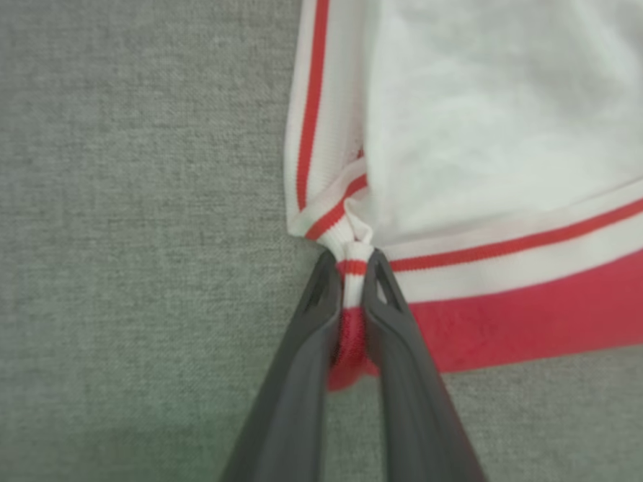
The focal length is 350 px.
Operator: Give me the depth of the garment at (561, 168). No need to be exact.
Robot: About 9 cm
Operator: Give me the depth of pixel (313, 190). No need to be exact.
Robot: About 9 cm
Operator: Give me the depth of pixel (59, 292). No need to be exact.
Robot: About 9 cm
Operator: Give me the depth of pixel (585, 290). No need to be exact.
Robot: About 9 cm
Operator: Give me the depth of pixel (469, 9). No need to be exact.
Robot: About 9 cm
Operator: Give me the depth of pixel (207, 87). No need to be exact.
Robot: About 9 cm
